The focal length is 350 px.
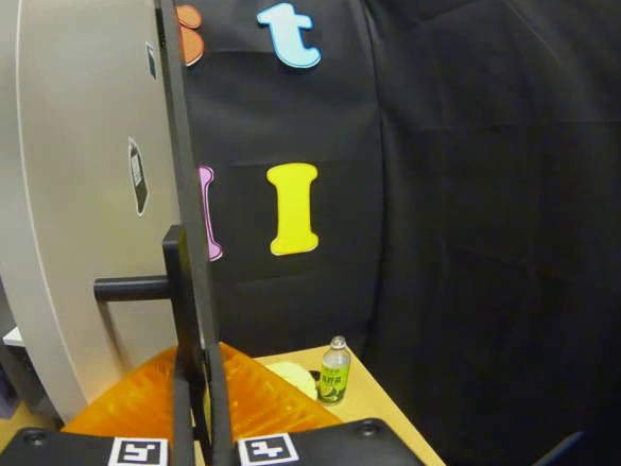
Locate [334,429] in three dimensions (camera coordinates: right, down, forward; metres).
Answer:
(0.011, 0.055, 0.074)

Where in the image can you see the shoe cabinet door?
(70,155)

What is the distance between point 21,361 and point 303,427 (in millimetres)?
596

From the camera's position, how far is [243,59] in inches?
34.15

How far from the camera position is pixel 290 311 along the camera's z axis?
1078 mm

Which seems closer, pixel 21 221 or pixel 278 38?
pixel 21 221

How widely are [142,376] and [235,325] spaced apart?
3.156 feet

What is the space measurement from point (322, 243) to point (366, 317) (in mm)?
379

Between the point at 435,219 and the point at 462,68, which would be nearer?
the point at 462,68

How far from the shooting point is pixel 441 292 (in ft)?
3.24

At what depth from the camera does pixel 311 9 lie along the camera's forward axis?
92.4cm

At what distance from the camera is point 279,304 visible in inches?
41.62

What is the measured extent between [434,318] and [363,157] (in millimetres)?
611

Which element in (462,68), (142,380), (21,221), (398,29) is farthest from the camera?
(398,29)

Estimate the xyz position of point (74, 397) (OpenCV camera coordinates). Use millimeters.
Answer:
(-74, 70, 88)

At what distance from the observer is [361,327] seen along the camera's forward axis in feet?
3.97

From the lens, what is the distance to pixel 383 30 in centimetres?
96.5

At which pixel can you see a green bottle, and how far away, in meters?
[335, 370], 0.647 meters

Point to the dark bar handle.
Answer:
[137, 288]

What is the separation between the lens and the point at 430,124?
930 millimetres
